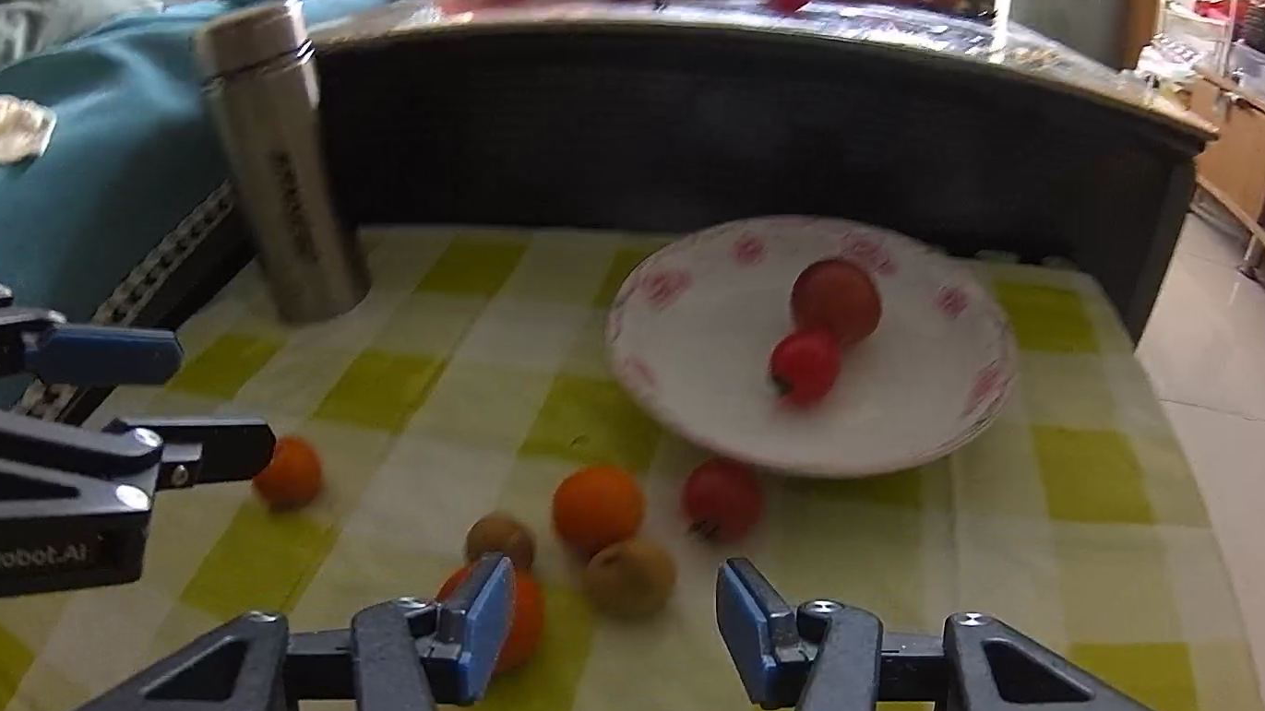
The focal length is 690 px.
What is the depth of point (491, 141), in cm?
39.0
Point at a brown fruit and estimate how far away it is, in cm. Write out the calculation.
Position in the image: (630, 580)
Endpoints: (583, 579), (675, 579)
Size in the image = 675 - 583 = 92 px
True size ≈ 3.0 cm
Distance = focal length × true size / size in the image = 690 × 3.0 / 92 = 22.5 cm
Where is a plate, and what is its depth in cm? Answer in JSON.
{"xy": [697, 323], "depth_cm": 32.4}
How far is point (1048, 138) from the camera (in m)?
0.31
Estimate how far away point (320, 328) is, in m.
0.37
